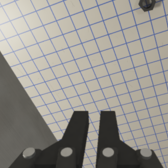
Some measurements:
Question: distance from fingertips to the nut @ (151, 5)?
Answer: 0.198 m

